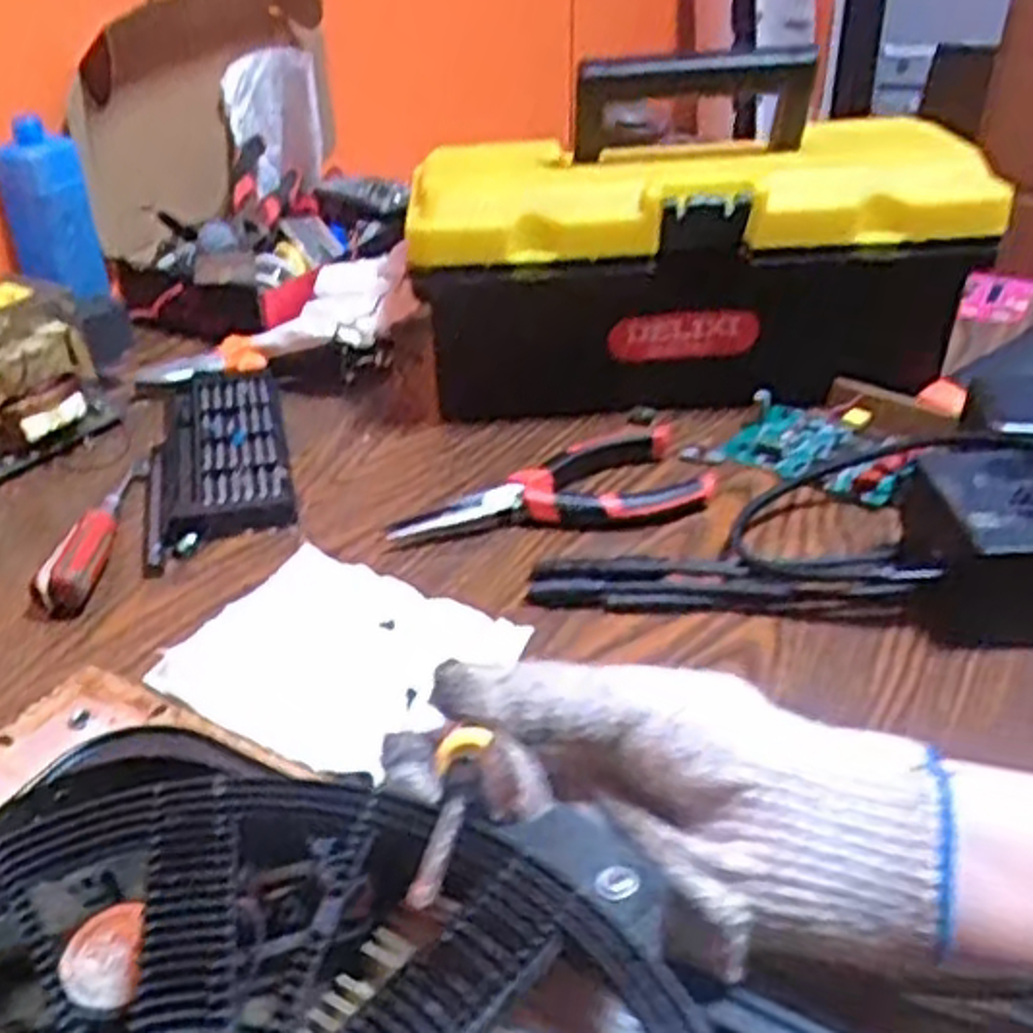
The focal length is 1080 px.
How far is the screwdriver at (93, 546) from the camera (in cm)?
53.4
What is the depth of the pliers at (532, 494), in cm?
52.8
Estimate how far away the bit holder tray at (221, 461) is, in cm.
58.3
